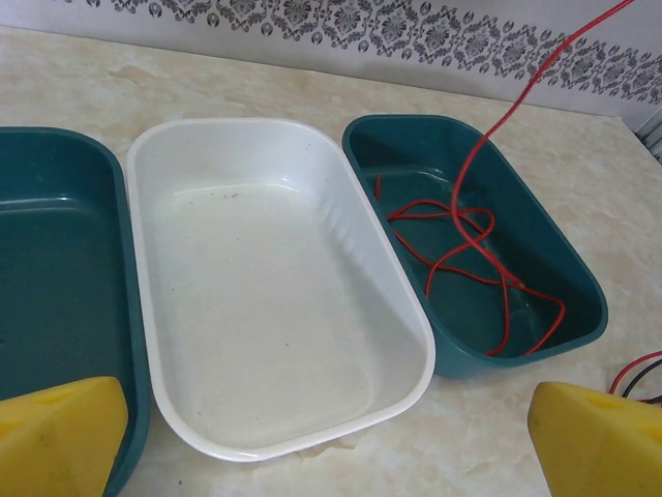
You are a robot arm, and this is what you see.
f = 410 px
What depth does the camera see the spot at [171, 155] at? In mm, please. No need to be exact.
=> around 314 millimetres
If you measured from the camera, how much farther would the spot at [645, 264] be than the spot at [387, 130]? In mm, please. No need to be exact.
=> around 70 millimetres
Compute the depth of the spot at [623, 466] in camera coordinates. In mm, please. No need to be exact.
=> around 67 millimetres
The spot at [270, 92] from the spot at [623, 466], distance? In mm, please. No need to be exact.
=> around 467 millimetres
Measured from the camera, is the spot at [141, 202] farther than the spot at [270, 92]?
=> no
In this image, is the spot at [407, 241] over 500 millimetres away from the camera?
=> no
